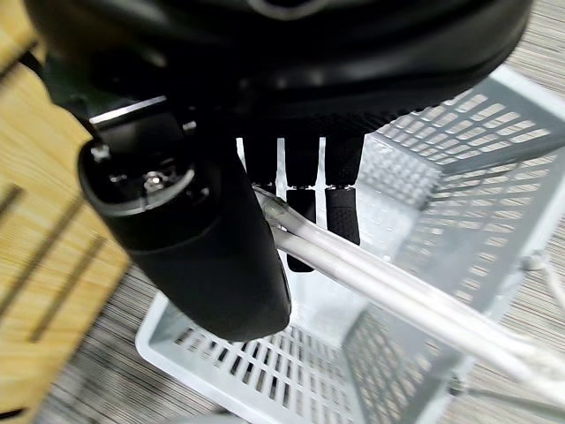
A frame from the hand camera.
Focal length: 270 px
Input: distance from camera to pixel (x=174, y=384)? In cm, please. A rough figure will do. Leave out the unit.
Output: 57
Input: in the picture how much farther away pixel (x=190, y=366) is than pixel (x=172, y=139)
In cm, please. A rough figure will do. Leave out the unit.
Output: 22
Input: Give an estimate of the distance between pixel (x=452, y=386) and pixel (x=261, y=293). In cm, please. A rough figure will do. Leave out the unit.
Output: 27
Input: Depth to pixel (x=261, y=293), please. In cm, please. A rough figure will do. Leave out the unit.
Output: 7
